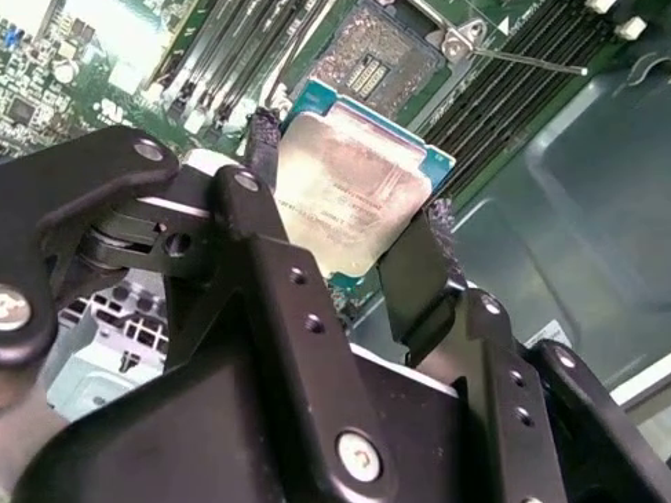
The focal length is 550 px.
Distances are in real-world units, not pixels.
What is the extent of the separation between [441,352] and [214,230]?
2.10 inches

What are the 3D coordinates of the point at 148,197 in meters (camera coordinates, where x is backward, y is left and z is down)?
(-0.097, 0.034, -0.010)

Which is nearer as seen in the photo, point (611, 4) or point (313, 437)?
point (313, 437)

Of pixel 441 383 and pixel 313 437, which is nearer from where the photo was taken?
pixel 313 437

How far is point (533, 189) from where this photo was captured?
273mm

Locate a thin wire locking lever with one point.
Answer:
(535, 64)

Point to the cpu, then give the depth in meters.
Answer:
[354, 185], 0.144 meters

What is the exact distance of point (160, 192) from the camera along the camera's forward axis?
0.331 feet

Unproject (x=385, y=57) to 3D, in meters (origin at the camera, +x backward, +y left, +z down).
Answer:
(-0.254, -0.023, -0.091)

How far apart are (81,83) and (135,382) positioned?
147mm

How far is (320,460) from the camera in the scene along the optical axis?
6.0 cm

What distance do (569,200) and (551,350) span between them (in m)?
0.151

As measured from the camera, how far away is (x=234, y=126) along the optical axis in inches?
10.71

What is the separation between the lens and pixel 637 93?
0.819ft

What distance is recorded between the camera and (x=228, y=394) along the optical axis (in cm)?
7.0

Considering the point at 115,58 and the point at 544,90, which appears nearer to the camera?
the point at 115,58

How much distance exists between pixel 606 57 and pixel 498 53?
0.172 feet

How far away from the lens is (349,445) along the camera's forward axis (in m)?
0.064

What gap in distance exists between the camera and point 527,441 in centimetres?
8.3
